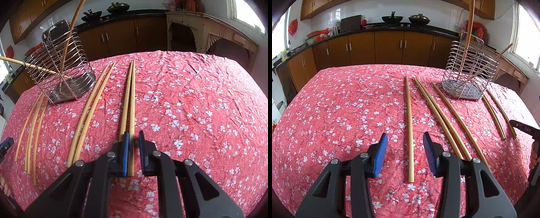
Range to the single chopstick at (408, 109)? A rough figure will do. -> about 0.20 m
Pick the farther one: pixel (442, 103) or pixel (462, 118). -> pixel (442, 103)
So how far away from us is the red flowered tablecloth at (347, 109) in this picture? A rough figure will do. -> about 0.19 m
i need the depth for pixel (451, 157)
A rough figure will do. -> about 0.07 m
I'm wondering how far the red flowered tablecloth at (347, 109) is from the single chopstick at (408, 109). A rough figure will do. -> about 0.13 m
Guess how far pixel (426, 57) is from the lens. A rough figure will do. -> about 1.29 m
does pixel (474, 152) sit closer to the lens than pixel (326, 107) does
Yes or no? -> yes
